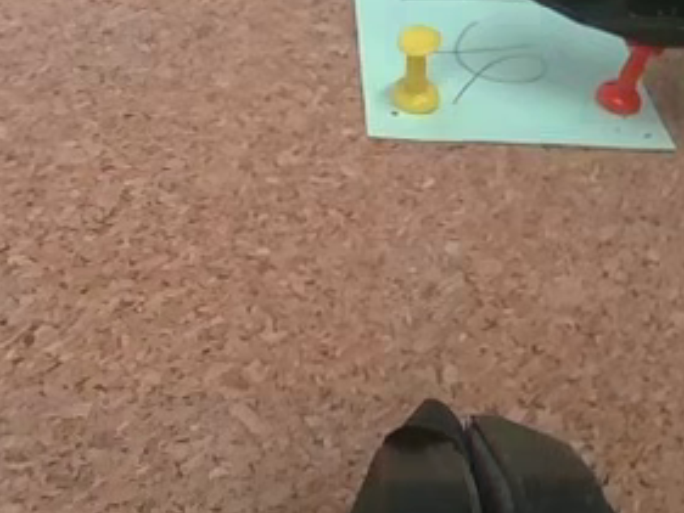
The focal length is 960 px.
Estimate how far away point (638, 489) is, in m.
0.111
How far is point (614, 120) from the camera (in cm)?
16.2
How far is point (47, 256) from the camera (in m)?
0.126
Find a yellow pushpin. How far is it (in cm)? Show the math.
Location: (415, 96)
Edges: (414, 113), (417, 28)
Span in pixels = √((417 − 414)² + (113 − 28)²) = 85 px
Real span ≈ 1.4 cm
Distance = focal length × real span / span in pixels = 960 × 1.4 / 85 = 15.8 cm
